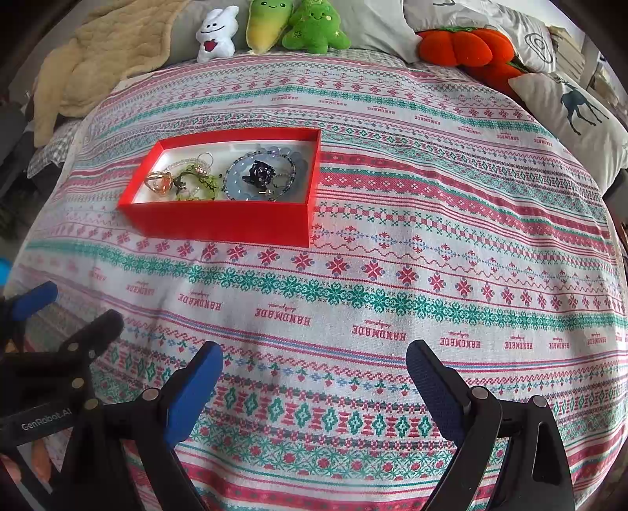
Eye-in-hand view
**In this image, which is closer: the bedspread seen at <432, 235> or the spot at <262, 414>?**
Pretty sure it's the spot at <262, 414>.

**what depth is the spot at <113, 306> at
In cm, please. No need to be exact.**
The spot at <113, 306> sits about 17 cm away.

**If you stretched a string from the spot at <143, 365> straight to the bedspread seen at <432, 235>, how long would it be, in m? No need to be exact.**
It's about 0.28 m.

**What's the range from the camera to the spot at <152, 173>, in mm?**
I'd estimate 176 mm.

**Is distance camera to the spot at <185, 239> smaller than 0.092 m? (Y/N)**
N

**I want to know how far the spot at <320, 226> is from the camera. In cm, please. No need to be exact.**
Close to 21 cm.

